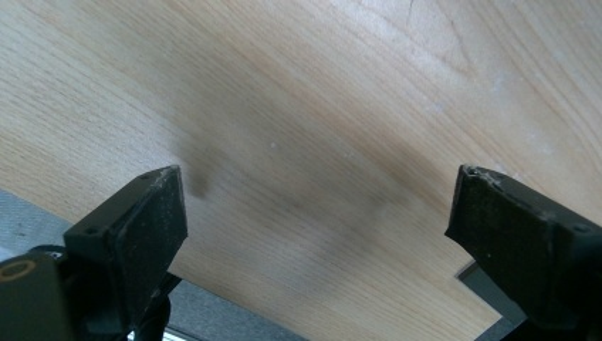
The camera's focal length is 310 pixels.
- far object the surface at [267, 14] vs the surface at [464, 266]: surface at [464, 266]
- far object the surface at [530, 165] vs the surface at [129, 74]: surface at [530, 165]
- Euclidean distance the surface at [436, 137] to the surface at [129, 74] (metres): 0.101
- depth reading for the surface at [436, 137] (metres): 0.108
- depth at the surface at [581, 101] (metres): 0.107
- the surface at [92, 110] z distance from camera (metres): 0.094
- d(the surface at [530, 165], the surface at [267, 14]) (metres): 0.109
